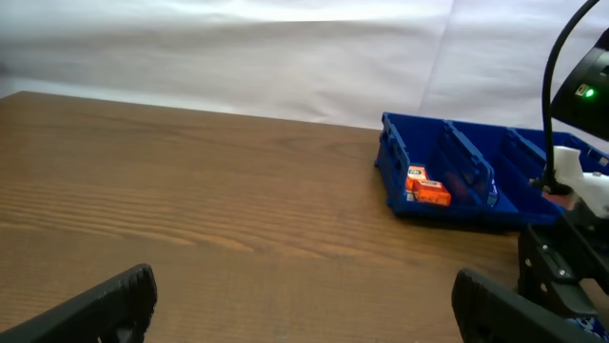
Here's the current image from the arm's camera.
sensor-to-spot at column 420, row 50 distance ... 537 mm.
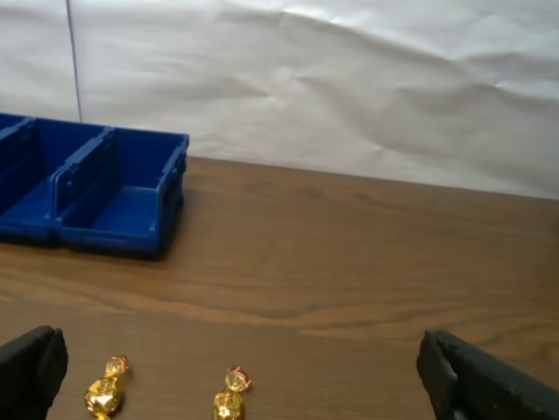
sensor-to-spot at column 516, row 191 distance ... 666 mm.
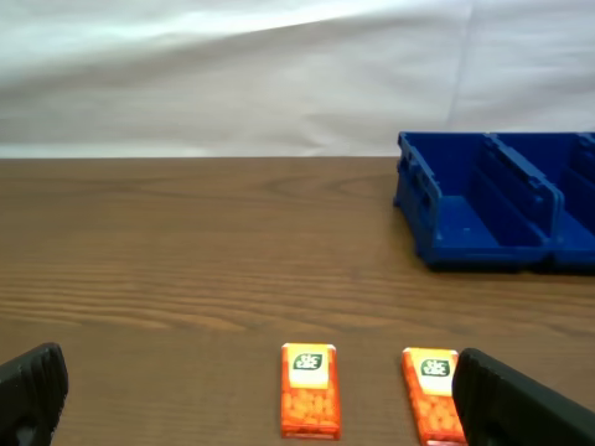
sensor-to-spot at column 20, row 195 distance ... 505 mm.
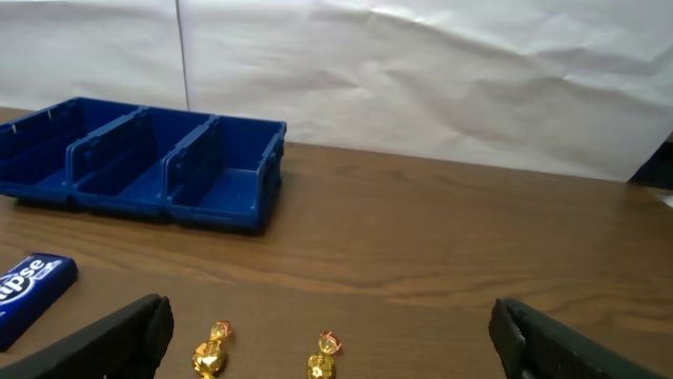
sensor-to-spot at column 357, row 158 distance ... 594 mm.
